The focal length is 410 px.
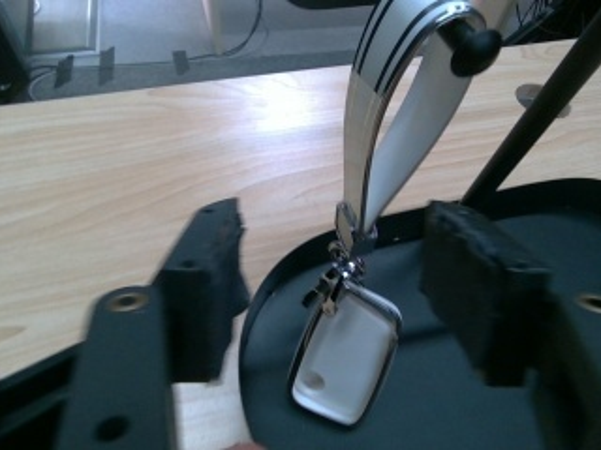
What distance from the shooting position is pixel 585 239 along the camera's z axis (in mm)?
278

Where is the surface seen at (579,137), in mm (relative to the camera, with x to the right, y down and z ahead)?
(238, -74, 349)

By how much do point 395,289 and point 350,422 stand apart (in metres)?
0.082

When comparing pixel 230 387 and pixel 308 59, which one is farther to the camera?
pixel 308 59

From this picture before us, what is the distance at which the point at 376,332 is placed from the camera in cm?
18.0

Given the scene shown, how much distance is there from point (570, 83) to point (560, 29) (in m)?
1.467

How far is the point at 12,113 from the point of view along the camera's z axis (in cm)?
30.8

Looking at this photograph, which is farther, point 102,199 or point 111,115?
point 111,115

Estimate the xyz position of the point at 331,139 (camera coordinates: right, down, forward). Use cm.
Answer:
(2.4, -6.7, 32.1)

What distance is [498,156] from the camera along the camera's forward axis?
201mm

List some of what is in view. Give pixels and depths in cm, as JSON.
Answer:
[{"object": "keychain", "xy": [346, 353], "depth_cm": 18.5}]

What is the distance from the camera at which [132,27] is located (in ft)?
4.562

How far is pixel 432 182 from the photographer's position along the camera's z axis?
0.302 meters

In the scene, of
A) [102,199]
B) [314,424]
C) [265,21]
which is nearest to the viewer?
[314,424]

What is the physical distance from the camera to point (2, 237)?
0.243m

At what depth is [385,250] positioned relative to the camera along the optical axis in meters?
0.258

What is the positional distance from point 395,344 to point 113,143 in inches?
9.55

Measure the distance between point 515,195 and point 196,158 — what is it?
22.0 centimetres
